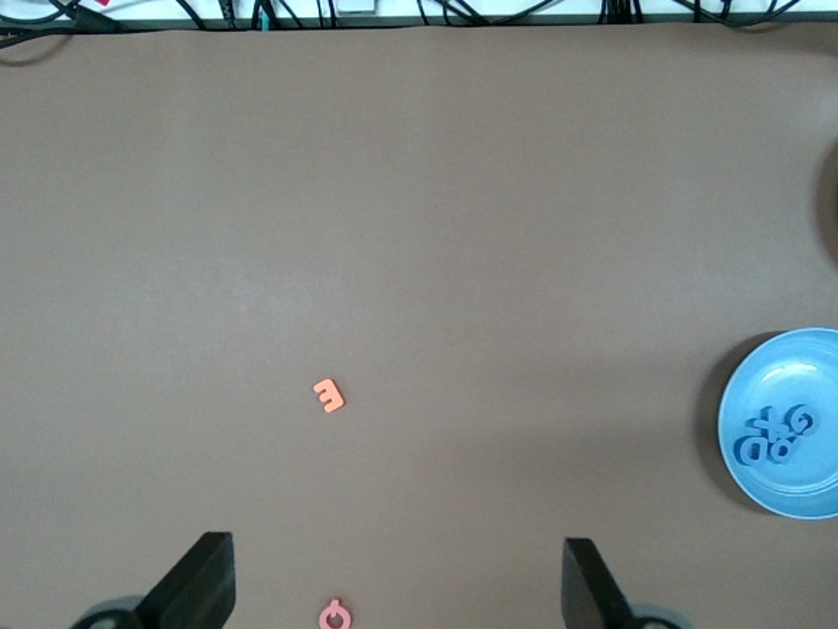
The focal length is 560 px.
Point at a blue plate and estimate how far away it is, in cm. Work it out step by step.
Pixel: (806, 403)
Edge pixels: (804, 329), (804, 518)
Span in the image = 518 - 329 = 189 px
True span ≈ 19.9 cm
Distance from the camera = focal length × true span / span in the image = 560 × 19.9 / 189 = 59.0 cm
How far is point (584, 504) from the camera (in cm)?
59.6
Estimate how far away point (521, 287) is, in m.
0.589
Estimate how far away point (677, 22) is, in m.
0.591
